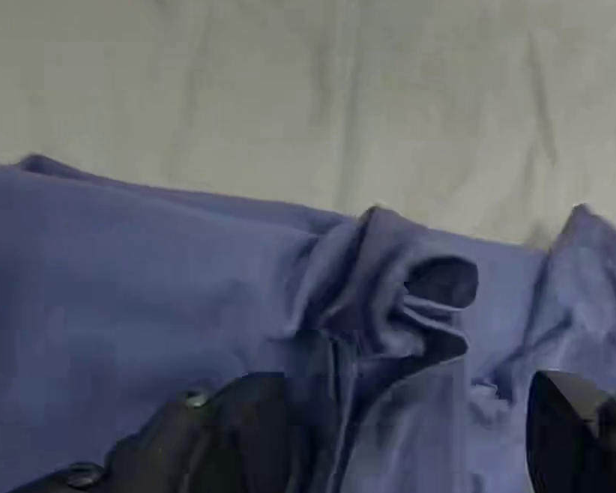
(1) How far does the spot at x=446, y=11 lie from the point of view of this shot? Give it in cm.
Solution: 24.0 cm
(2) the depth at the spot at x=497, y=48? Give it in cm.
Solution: 25.9 cm
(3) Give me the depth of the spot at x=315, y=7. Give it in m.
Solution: 0.196 m
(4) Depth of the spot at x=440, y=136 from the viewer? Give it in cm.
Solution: 22.2 cm
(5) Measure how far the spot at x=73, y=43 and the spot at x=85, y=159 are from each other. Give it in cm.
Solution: 4.8 cm
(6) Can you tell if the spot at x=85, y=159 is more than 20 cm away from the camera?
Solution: no
